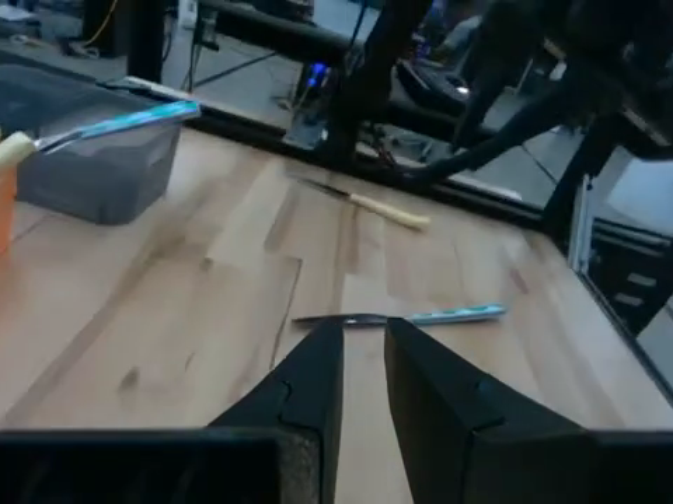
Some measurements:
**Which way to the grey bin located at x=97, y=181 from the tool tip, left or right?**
Left.

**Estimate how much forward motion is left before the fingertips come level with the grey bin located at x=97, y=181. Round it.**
30 cm.

